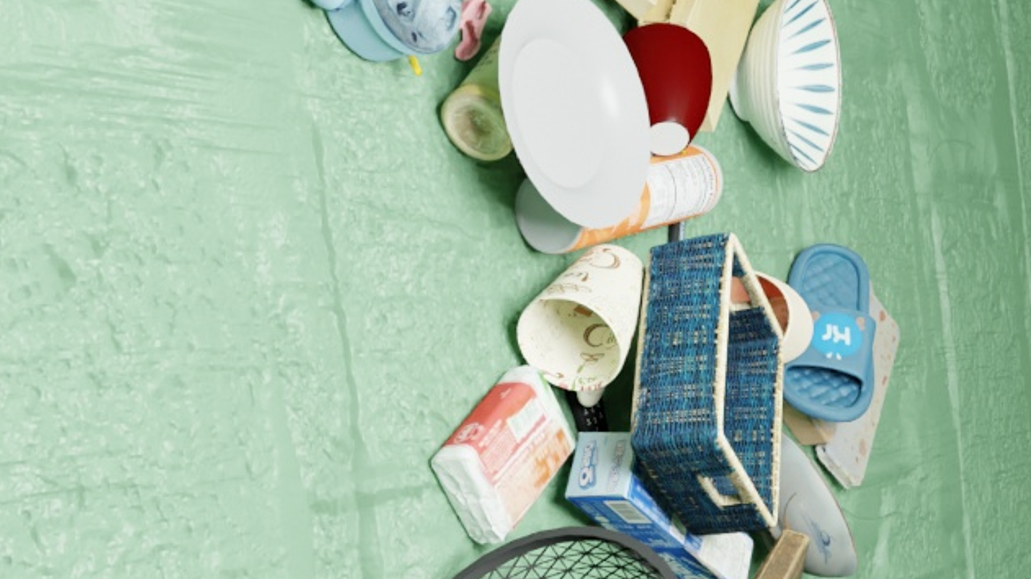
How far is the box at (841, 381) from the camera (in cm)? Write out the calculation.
Endpoints: (847, 248), (836, 482)
Real size ≈ 24.0 cm
Apparent size = √((847 − 836)² + (482 − 248)²) = 234 px
Focal length ≈ 1500 px
Depth = focal length × real size / apparent size = 1500 × 24.0 / 234 = 153.8 cm
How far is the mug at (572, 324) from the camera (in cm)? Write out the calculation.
Endpoints: (638, 257), (542, 377)
Real size ≈ 11.5 cm
Apparent size = √((638 − 542)² + (377 − 257)²) = 154 px
Depth = focal length × real size / apparent size = 1500 × 11.5 / 154 = 112.0 cm
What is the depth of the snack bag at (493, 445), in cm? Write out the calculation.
Endpoints: (555, 393), (455, 512)
Real size ≈ 11.0 cm
Apparent size = √((555 − 455)² + (512 − 393)²) = 155 px
Depth = focal length × real size / apparent size = 1500 × 11.0 / 155 = 106.5 cm
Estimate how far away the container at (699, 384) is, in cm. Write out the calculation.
Endpoints: (714, 233), (705, 534)
Real size ≈ 22.7 cm
Apparent size = √((714 − 705)² + (534 − 233)²) = 301 px
Depth = focal length × real size / apparent size = 1500 × 22.7 / 301 = 113.1 cm
